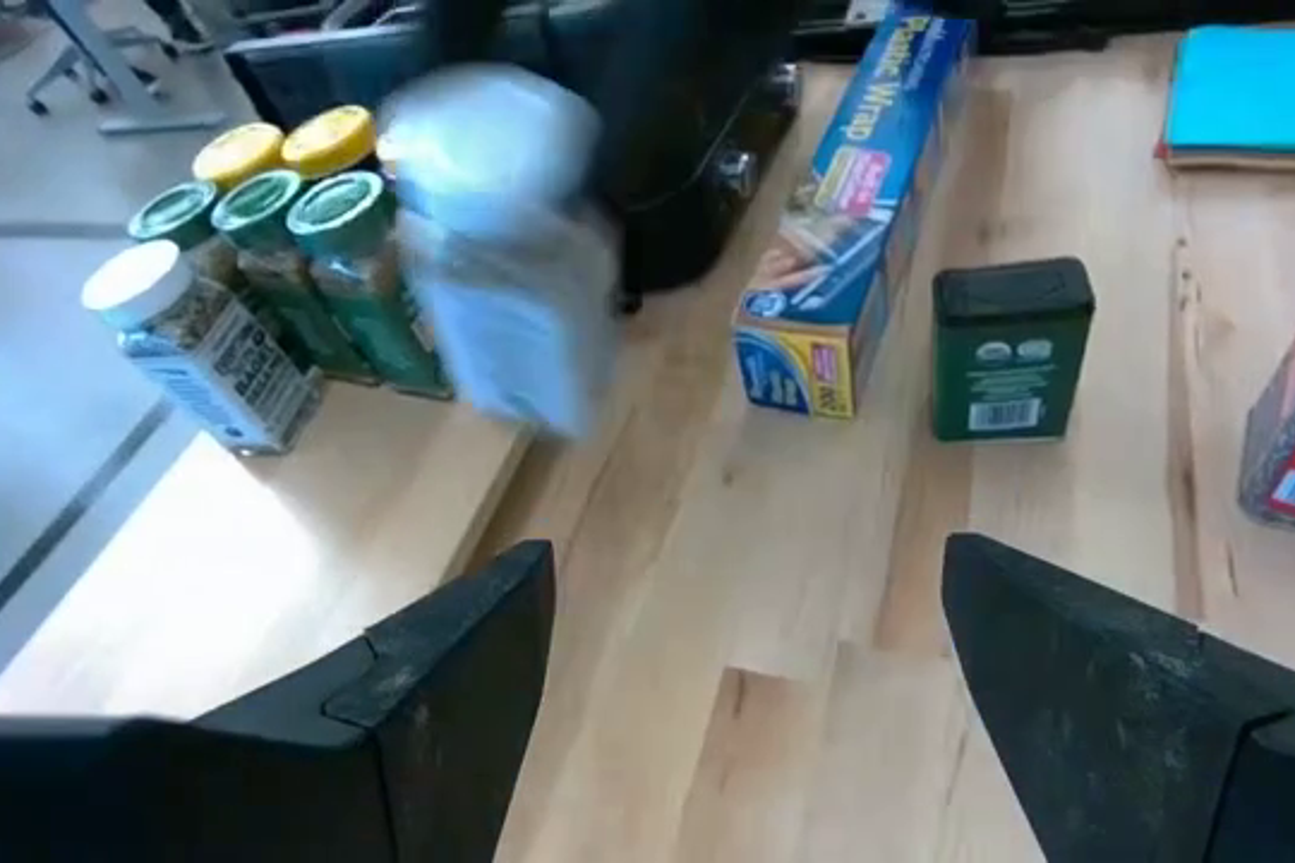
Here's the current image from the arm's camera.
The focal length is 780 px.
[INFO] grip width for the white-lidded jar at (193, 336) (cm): 5.3
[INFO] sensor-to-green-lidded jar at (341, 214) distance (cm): 33.1
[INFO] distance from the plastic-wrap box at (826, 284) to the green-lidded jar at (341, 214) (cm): 21.8
